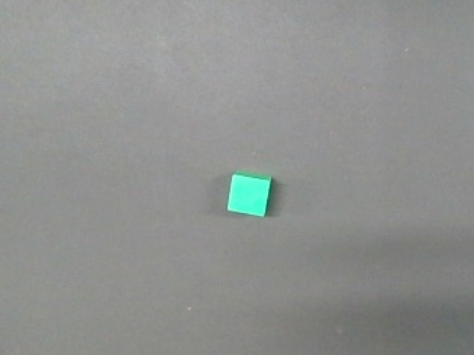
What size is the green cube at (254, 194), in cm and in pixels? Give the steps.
Physical size ≈ 4.0 cm
Endpoints: (229, 190), (269, 197)
Apparent size = √((269 − 229)² + (197 − 190)²) = 41 px
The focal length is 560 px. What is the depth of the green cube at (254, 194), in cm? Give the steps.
Depth = focal length × physical size ÷ apparent size = 560 × 4.0 ÷ 41 = 54.6 cm
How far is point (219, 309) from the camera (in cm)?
59.1
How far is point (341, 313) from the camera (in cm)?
59.2
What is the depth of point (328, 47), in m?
0.54
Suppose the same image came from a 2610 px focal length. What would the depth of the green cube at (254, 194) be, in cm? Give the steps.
Depth = focal length × physical size ÷ apparent size = 2610 × 4.0 ÷ 41 = 254.6 cm
